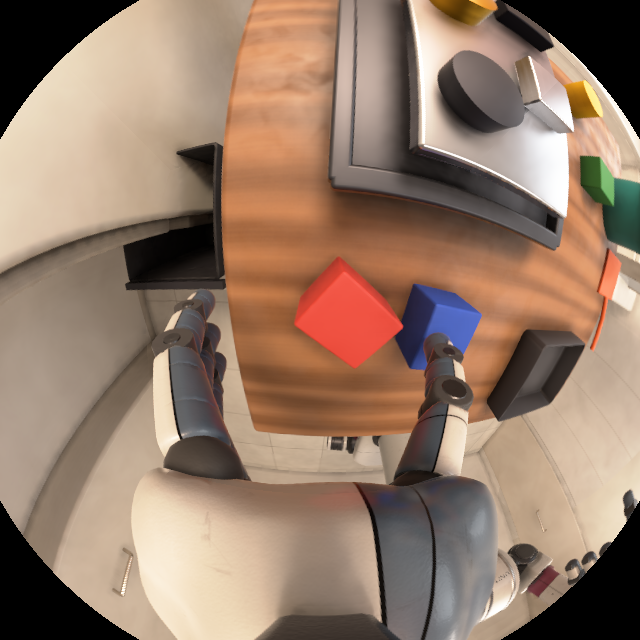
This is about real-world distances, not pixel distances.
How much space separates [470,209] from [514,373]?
24.5cm

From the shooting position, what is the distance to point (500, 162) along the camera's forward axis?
0.07 m

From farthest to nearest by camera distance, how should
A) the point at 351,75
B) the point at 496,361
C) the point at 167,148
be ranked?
the point at 167,148, the point at 496,361, the point at 351,75

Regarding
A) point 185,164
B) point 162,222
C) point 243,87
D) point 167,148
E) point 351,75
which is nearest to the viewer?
point 351,75

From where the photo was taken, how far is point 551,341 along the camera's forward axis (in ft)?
0.57

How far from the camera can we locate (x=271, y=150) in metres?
0.13

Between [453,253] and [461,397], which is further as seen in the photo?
[453,253]

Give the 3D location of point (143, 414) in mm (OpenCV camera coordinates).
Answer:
(-823, 441, 734)

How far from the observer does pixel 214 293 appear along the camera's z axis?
1.04m

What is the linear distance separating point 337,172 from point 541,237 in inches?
7.17

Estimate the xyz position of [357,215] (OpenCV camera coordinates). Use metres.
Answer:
(0.029, -0.082, 0.159)

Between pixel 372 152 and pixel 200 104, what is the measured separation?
2.007 feet

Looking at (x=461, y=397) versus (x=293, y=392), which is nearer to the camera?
(x=461, y=397)

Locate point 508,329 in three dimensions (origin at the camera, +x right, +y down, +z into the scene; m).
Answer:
(0.237, 0.012, 0.207)

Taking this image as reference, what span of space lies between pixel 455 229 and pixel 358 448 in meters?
0.82

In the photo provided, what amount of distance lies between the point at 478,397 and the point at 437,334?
0.786ft

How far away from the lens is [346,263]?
17.0 cm

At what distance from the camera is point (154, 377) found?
0.05 meters

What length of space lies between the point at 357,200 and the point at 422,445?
16.4 centimetres

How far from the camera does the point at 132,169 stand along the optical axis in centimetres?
22.1

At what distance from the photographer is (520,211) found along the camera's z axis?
120mm

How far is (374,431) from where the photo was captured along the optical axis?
11.29 inches

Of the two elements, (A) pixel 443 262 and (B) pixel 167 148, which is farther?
(B) pixel 167 148
